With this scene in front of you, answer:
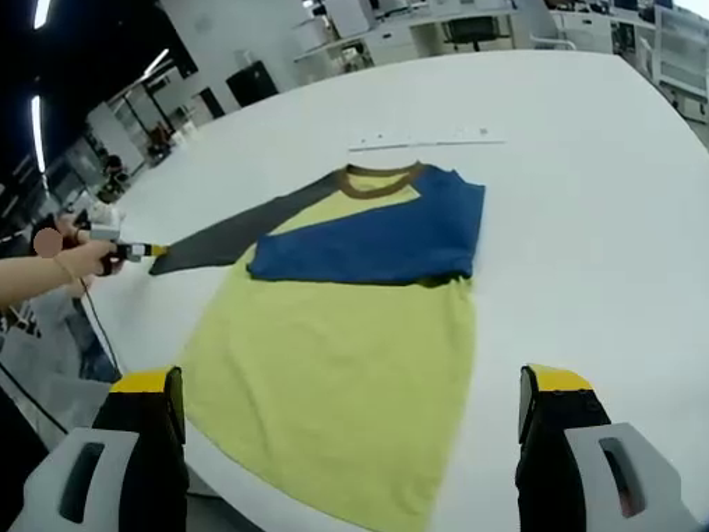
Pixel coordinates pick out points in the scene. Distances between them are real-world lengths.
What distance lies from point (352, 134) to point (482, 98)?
0.294m

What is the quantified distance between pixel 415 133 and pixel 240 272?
1.270 ft

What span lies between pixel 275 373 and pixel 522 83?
73.1 cm

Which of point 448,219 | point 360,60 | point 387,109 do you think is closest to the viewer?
point 448,219

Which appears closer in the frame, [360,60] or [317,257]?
[317,257]

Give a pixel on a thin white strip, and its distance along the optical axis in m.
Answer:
[427, 136], 0.476 m

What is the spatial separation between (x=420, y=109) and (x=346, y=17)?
209.2 centimetres

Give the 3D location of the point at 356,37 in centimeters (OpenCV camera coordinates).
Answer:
(2.4, -181.8, 184.1)

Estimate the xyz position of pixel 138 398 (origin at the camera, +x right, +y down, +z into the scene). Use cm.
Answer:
(-7.3, 4.8, 7.4)

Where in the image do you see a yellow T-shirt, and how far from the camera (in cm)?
(341, 376), 26.6 cm

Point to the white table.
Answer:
[606,185]

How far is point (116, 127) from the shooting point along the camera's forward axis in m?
3.873

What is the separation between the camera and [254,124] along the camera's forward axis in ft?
3.131

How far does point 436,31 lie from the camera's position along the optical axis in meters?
2.079

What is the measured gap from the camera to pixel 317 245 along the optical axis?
1.285 ft

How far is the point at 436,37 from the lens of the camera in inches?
82.44

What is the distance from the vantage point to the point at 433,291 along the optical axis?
28.6cm

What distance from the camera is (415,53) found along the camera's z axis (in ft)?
5.979

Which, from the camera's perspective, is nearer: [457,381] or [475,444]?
[475,444]

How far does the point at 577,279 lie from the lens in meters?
0.229
